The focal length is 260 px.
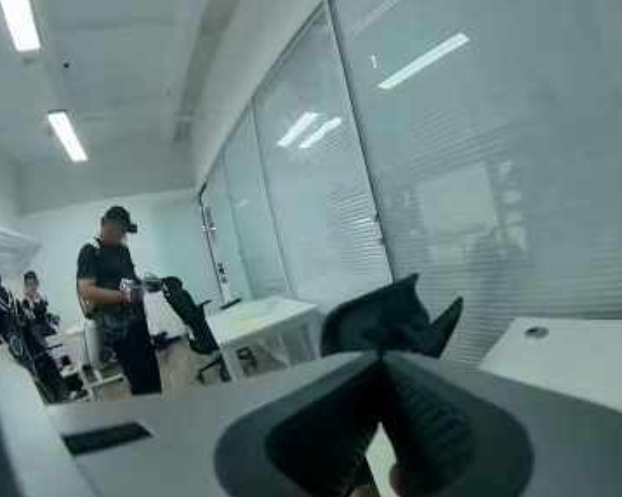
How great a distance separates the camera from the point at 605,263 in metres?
0.402

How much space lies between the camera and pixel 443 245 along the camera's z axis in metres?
0.844

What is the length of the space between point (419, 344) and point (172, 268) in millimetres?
4473

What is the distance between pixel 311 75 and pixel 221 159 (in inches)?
76.06

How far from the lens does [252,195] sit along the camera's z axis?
7.442 ft

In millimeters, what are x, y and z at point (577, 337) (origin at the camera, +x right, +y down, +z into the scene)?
(637, 249, 420)

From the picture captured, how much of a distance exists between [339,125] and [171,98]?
3291mm

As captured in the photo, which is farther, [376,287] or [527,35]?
[376,287]

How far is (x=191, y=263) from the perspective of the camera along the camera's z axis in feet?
14.346

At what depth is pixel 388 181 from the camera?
0.995 metres

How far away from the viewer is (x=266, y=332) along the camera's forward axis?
145.6cm

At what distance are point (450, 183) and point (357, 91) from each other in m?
0.619

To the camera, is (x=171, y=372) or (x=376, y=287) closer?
(x=376, y=287)

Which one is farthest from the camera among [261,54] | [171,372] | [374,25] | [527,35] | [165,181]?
[165,181]

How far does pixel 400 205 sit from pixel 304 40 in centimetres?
116.9

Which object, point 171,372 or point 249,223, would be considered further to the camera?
point 171,372

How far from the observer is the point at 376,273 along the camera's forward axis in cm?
116.8

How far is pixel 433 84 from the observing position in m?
0.718

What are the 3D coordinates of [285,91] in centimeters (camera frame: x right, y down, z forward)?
(-20.3, -99.4, 154.2)

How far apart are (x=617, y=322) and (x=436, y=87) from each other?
0.916 m

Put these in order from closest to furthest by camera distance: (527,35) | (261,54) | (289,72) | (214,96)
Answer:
(527,35)
(289,72)
(261,54)
(214,96)

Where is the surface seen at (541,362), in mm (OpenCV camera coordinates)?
(501, 281, 425)

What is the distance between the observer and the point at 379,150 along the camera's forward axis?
3.272 ft
